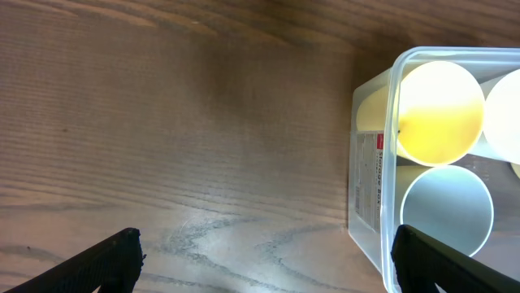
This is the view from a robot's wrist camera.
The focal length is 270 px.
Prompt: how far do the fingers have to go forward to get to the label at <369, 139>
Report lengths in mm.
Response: ~138 mm

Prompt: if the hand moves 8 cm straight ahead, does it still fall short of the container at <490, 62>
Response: Yes

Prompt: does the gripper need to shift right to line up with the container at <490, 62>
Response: Yes

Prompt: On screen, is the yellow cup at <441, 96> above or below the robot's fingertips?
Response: Above

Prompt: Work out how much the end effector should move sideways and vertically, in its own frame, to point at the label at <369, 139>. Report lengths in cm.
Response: Right by 9.3 cm, down by 2.2 cm

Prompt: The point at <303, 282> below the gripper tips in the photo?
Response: Yes

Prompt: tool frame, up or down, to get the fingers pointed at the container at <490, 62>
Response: Up

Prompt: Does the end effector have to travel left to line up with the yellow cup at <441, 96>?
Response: No

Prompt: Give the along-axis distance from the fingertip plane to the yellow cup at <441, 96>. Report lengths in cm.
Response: ~14.5 cm

